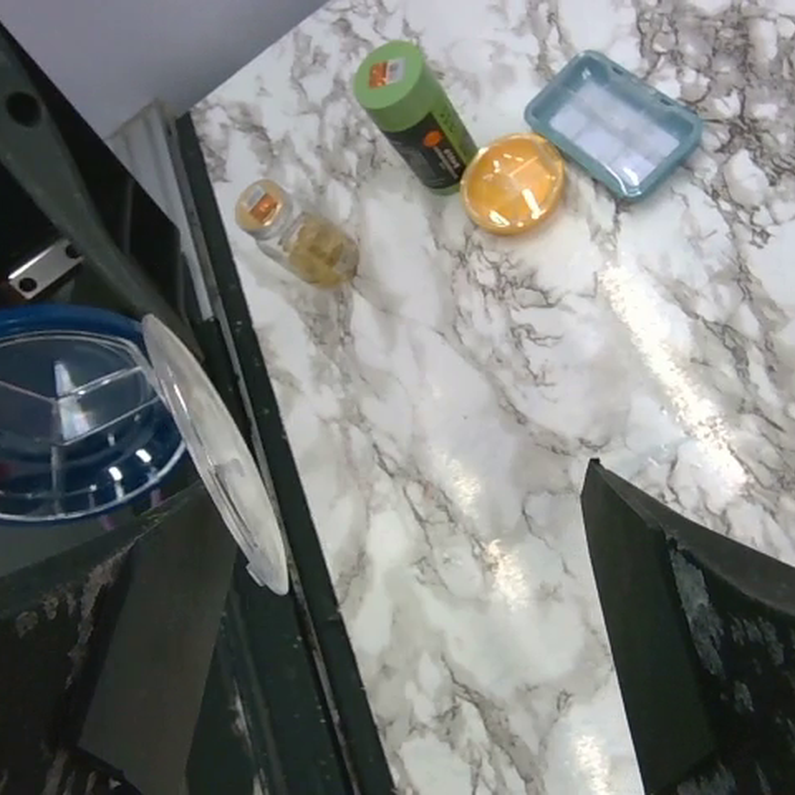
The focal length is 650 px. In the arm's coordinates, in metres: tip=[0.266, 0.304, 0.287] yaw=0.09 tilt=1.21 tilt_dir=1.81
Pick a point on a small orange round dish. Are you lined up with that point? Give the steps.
Small orange round dish: pixel (515, 178)
Where the gripper would land if lowered vertically: (599, 557)
Offset right in the picture ≈ -0.032 m
Offset up in the picture ≈ 0.263 m
Picture right, in the arm's axes = (cos(yaw), sin(yaw)) = (cos(0.09), sin(0.09)) = (0.996, 0.090)
Picture up, in the arm's axes = (-sin(yaw), cos(yaw)) = (-0.090, 0.996)
Move = offset right × picture right + offset up × picture up = -0.032 × (0.996, 0.090) + 0.263 × (-0.090, 0.996) = (-0.056, 0.259) m
Goal = tip + move = (0.266, 0.304) + (-0.056, 0.259) = (0.210, 0.563) m
Distance to move = √((-0.056)² + 0.259²) = 0.265 m
Lined up (within 0.02 m)? 0.265 ≥ 0.02, so no
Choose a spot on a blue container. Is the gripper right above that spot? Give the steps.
Blue container: pixel (628, 133)
Where the gripper would land if lowered vertically: (599, 557)
Offset right in the picture ≈ 0.047 m
Offset up in the picture ≈ 0.278 m
Picture right, in the arm's axes = (cos(yaw), sin(yaw)) = (cos(0.09), sin(0.09)) = (0.996, 0.090)
Picture up, in the arm's axes = (-sin(yaw), cos(yaw)) = (-0.090, 0.996)
Move = offset right × picture right + offset up × picture up = 0.047 × (0.996, 0.090) + 0.278 × (-0.090, 0.996) = (0.022, 0.281) m
Goal = tip + move = (0.266, 0.304) + (0.022, 0.281) = (0.288, 0.585) m
Distance to move = √(0.022² + 0.281²) = 0.282 m
Lined up (within 0.02 m)? 0.282 ≥ 0.02, so no
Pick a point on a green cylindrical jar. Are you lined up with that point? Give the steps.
Green cylindrical jar: pixel (401, 95)
Where the gripper would land if lowered vertically: (599, 557)
Offset right in the picture ≈ -0.078 m
Offset up in the picture ≈ 0.274 m
Picture right, in the arm's axes = (cos(yaw), sin(yaw)) = (cos(0.09), sin(0.09)) = (0.996, 0.090)
Picture up, in the arm's axes = (-sin(yaw), cos(yaw)) = (-0.090, 0.996)
Move = offset right × picture right + offset up × picture up = -0.078 × (0.996, 0.090) + 0.274 × (-0.090, 0.996) = (-0.102, 0.266) m
Goal = tip + move = (0.266, 0.304) + (-0.102, 0.266) = (0.164, 0.570) m
Distance to move = √((-0.102)² + 0.266²) = 0.285 m
Lined up (within 0.02 m)? 0.285 ≥ 0.02, so no
